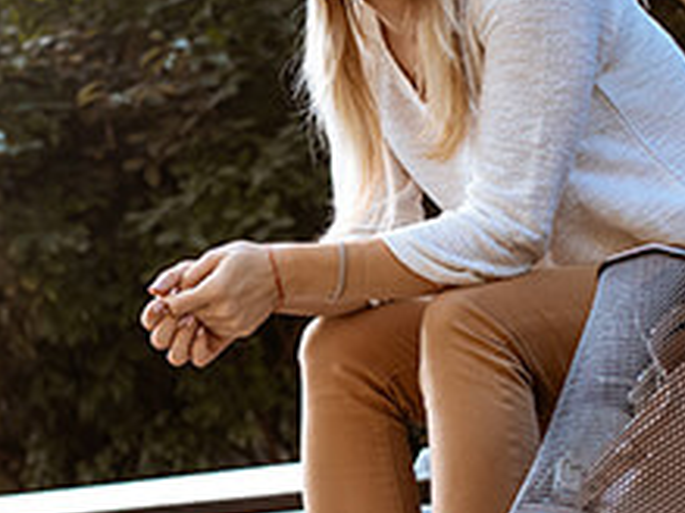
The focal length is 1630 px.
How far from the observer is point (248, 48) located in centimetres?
656

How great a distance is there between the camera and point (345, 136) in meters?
2.64

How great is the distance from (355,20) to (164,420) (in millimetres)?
4969

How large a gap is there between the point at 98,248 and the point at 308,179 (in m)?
1.10

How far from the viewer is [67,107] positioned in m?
6.62

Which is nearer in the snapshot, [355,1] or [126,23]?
[355,1]

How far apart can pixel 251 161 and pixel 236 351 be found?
986 millimetres

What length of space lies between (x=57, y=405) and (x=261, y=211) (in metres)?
2.13

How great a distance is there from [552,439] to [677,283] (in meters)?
0.20

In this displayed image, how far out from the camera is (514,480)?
80.4 inches

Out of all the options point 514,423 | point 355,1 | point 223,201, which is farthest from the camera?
point 223,201

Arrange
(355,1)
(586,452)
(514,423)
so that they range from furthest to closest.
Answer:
(355,1) > (514,423) > (586,452)

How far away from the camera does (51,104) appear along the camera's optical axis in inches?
257

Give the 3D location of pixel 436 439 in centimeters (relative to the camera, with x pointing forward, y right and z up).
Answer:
(207, 12, -23)

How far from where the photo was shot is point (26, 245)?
6.42 meters

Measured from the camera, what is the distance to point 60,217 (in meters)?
6.58

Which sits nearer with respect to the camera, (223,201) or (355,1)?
(355,1)

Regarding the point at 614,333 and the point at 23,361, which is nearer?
the point at 614,333

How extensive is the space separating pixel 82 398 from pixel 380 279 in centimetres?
540

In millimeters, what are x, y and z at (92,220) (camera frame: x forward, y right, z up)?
(6933, -1074, 156)

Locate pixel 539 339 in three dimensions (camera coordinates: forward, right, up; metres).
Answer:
(2.13, 0.25, -0.11)

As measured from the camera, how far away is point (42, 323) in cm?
683

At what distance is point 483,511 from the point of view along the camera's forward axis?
2.04 meters
